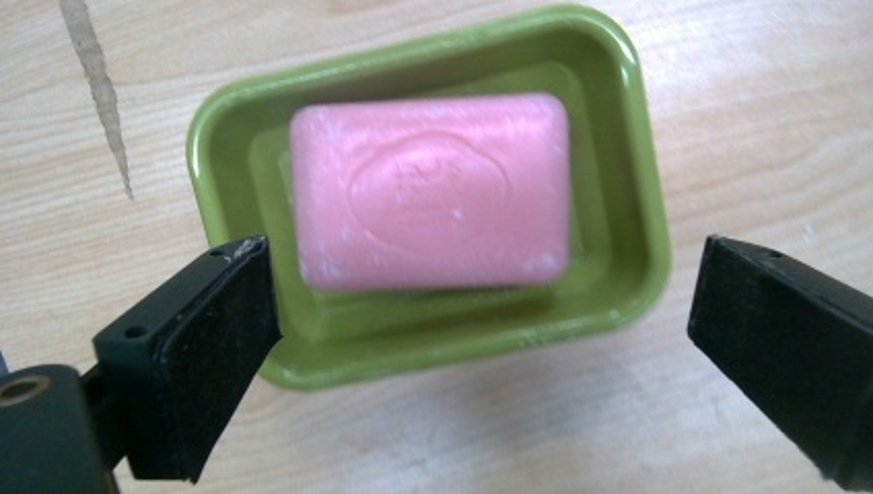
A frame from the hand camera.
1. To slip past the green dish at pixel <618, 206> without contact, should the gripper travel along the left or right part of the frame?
left
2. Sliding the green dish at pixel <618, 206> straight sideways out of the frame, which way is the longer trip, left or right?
left
